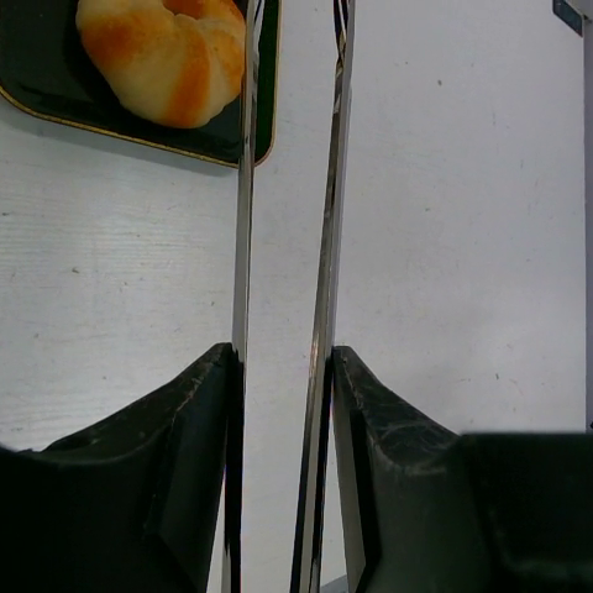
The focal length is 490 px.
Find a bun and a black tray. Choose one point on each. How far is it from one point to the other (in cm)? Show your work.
Bun: pixel (169, 56), depth: about 27.2 cm
Black tray: pixel (32, 56), depth: about 27.1 cm
Offset in the image plane: about 7.7 cm
Depth offset = 27.2 - 27.1 = 0.1 cm
Straight-line distance = sqrt(offset in the image plane^2 + depth offset^2) = sqrt(7.7^2 + 0.1^2) = 7.7 cm
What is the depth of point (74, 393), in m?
0.289
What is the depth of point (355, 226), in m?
0.438
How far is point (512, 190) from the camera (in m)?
0.615
